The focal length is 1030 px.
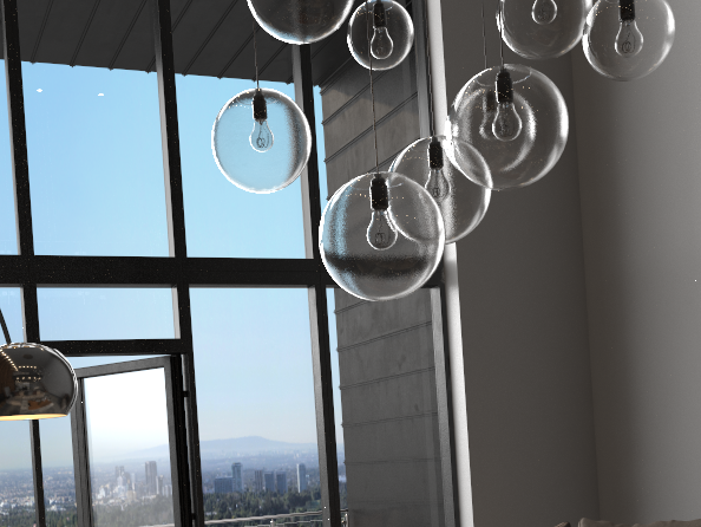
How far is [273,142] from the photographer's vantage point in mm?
2459

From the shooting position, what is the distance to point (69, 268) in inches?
225

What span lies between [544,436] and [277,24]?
4789 millimetres

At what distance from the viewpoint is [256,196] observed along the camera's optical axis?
20.9 feet

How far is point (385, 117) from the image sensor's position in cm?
686

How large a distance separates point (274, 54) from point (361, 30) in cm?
402

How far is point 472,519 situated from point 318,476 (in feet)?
3.29

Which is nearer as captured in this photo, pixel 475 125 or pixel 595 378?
pixel 475 125

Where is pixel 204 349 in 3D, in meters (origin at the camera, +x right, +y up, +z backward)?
(-0.85, -0.50, -6.06)

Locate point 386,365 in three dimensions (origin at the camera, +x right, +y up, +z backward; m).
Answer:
(0.23, -0.64, -6.53)

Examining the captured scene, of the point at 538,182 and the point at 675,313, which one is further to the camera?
the point at 538,182

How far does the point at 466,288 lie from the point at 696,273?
1.34m

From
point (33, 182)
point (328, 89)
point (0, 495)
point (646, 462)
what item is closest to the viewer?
point (0, 495)

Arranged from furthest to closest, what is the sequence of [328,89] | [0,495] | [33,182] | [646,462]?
[328,89]
[646,462]
[33,182]
[0,495]

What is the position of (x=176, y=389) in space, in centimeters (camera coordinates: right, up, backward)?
(-101, -72, -593)

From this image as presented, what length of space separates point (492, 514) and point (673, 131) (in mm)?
2469

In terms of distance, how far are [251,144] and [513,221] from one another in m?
4.52

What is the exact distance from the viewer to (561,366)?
6.74 m

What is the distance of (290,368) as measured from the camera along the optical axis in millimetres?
6255

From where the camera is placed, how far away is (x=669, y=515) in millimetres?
6078

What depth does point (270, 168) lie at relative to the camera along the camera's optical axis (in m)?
2.48

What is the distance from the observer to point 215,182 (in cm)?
629

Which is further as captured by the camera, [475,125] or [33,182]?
[33,182]
